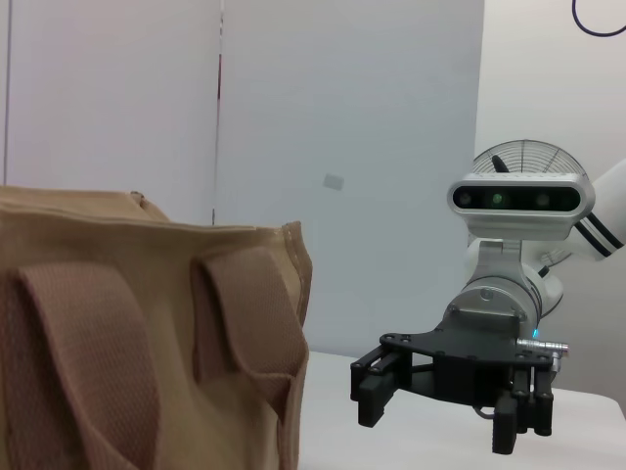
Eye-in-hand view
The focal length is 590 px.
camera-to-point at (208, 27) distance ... 3.0 feet.
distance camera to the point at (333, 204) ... 2.9 feet.
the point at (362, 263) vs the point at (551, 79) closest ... The point at (362, 263).
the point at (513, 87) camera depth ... 7.4 feet.
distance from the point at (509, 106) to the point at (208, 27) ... 5.4 feet.
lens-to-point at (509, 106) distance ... 7.5 feet.
